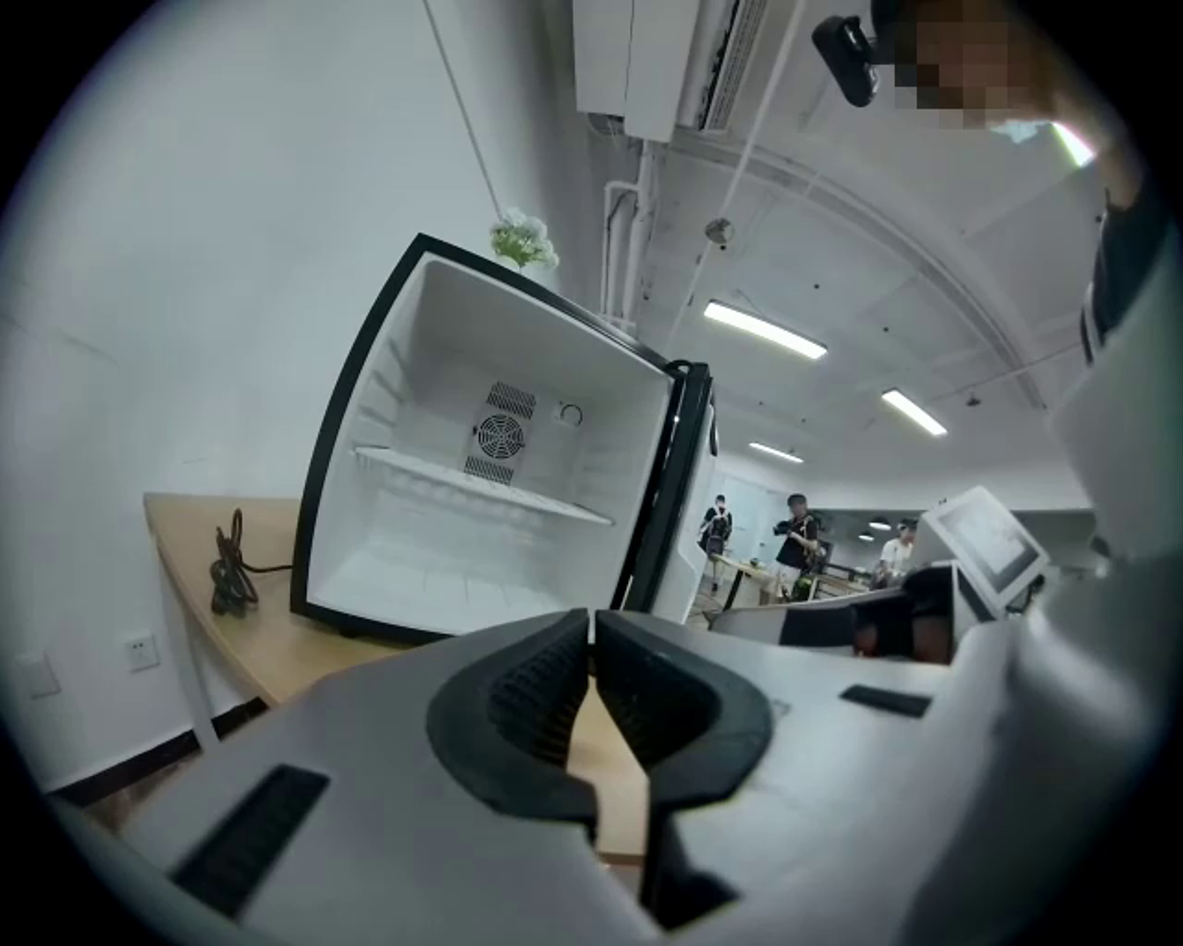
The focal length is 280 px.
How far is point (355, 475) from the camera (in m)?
0.29
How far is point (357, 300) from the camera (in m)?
0.63
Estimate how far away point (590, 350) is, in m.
0.39
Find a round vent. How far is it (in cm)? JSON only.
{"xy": [500, 435], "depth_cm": 50.6}
